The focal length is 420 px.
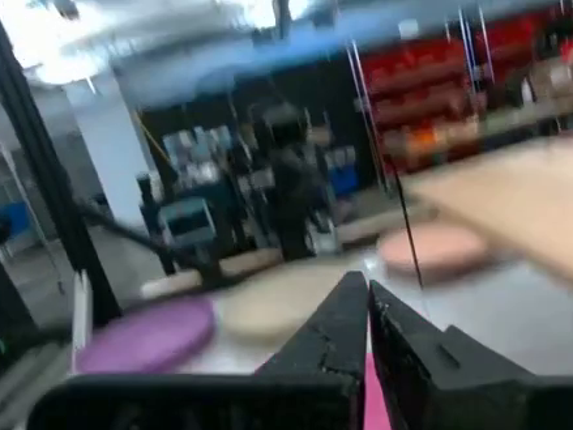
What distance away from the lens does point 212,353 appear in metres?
0.550

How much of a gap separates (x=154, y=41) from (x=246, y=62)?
93.8 centimetres

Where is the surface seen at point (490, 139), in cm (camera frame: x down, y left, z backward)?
(-58.1, -156.2, -309.3)

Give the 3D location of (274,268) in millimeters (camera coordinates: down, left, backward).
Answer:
(99, 20, -782)

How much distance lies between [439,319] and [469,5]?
4.322 m

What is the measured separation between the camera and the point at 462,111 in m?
3.279

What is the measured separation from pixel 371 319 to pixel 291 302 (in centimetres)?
54.6

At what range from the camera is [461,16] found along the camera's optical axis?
389.5 centimetres

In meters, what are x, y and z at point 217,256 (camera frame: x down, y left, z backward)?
(0.281, 0.458, -2.877)

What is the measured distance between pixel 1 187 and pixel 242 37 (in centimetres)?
271.0

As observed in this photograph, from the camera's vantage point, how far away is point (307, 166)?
573 millimetres

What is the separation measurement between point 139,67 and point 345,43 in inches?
83.15

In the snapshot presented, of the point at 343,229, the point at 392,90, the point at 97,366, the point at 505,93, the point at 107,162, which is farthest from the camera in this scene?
the point at 107,162

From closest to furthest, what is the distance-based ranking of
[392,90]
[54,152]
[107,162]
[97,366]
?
[97,366], [54,152], [392,90], [107,162]

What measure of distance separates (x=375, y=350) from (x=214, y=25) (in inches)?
179.95

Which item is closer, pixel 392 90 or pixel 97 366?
pixel 97 366

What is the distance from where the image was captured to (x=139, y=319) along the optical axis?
68.6cm

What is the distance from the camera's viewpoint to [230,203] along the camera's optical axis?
2768 mm

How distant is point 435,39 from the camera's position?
3917 mm

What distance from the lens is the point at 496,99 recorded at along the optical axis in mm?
3224

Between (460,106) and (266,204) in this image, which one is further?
(460,106)

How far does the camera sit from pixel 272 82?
13.870 ft

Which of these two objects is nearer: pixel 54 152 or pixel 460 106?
pixel 54 152
